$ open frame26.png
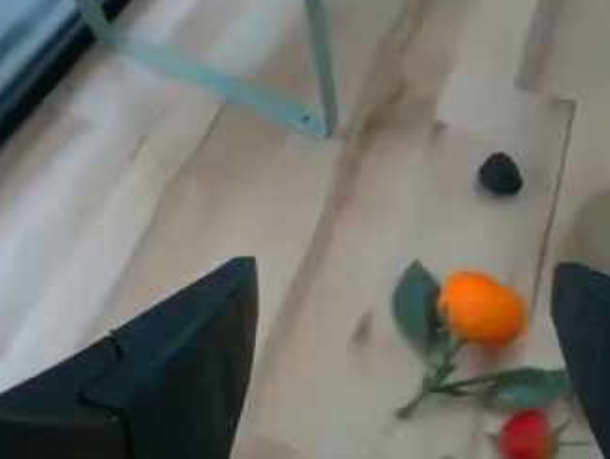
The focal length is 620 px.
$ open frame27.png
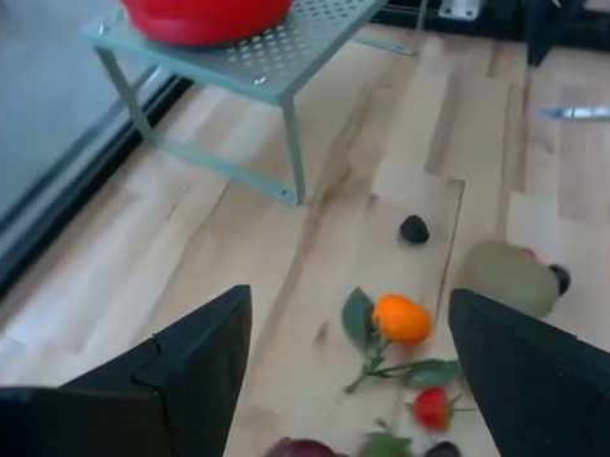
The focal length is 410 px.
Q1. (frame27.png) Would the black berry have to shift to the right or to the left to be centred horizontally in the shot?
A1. Left.

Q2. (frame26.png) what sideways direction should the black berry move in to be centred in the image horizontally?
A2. Left.

